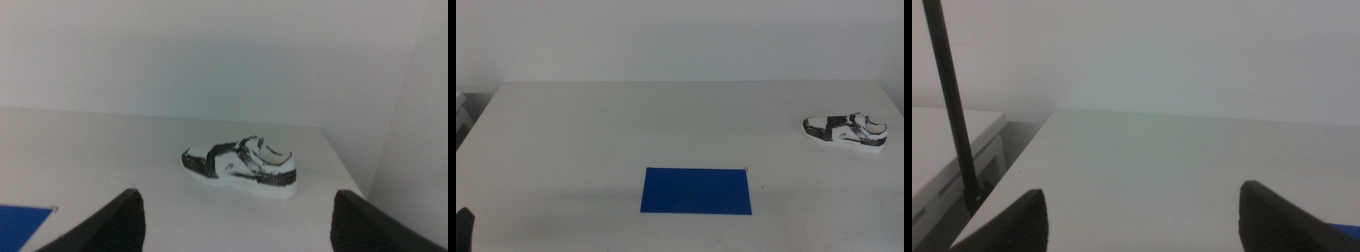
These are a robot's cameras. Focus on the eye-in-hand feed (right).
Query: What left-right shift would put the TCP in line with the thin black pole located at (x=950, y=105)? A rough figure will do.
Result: Left 26 centimeters.
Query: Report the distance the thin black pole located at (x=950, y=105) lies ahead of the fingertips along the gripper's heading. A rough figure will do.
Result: ~32 centimeters.
